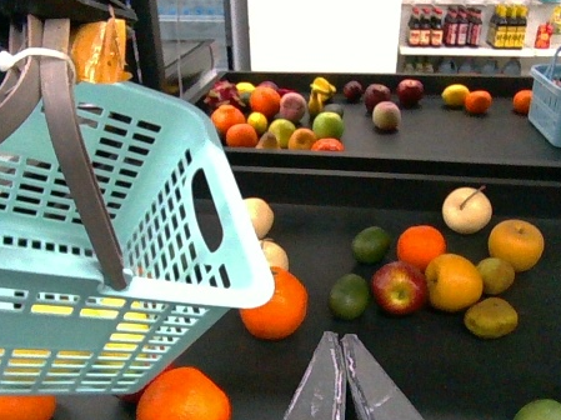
camera to the point at [497, 363] distance pls
(Unit: cm) No need to be exact. Don't use digits.

sixty-five centimetres

How much farther off is the point at [487, 280] than the point at [90, 273] (cm)? No need to be exact. Don't use digits.

forty-eight centimetres

Depth estimate for the point at [120, 346], please. (Unit: cm) No need to be exact. Don't use digits.

thirty-nine centimetres

